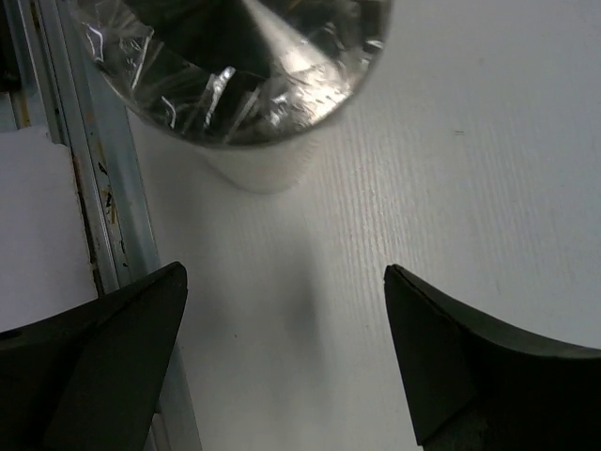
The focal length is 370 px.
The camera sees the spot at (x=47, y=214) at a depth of 22cm.
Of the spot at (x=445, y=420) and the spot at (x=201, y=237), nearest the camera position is the spot at (x=445, y=420).
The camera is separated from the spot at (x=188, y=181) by 23cm.
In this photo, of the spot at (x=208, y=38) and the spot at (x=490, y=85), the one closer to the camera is the spot at (x=208, y=38).
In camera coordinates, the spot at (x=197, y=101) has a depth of 8cm.
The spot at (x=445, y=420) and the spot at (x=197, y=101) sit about 9cm from each other.
